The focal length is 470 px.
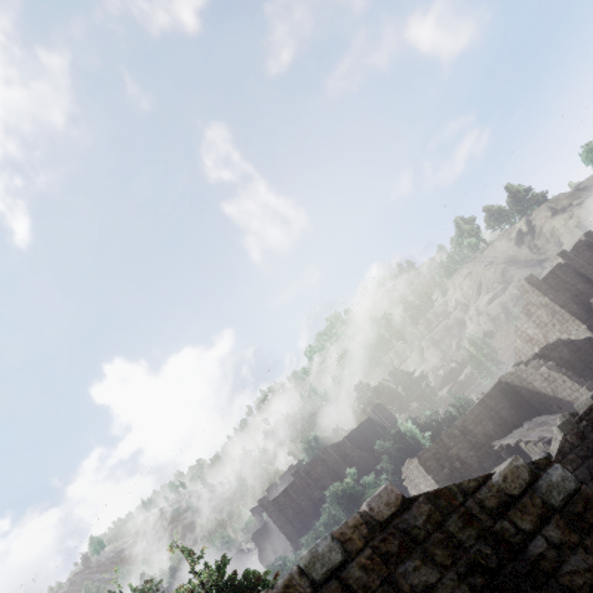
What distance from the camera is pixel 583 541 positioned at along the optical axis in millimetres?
6866

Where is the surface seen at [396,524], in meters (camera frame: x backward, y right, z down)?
(-6.82, 1.47, 3.40)

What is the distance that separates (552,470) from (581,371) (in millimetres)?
37019

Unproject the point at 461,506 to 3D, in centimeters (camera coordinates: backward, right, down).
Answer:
(-703, 247, 319)

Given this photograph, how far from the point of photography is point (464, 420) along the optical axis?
117 feet

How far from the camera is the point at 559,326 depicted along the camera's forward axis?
43.7 meters

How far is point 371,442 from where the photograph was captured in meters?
64.9

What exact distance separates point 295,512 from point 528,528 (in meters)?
49.8

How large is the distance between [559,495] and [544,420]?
2819cm

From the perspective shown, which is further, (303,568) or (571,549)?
(571,549)

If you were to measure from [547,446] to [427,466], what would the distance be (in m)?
9.43

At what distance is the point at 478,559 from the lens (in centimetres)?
663

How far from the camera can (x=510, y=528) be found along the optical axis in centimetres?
690

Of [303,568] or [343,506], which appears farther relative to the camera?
[343,506]

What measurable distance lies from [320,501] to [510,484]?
49.3m

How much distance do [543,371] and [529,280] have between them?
1224cm

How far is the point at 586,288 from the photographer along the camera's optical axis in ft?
147

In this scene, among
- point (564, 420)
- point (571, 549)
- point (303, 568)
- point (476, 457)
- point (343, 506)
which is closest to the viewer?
point (303, 568)

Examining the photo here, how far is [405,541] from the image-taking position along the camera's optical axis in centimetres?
669

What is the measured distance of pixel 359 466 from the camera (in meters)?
54.4

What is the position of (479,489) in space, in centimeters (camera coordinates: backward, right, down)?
(-719, 277, 300)

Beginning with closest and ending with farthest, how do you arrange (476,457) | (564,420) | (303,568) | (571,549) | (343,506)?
(303,568)
(571,549)
(564,420)
(476,457)
(343,506)

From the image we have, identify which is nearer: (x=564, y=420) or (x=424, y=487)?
(x=564, y=420)
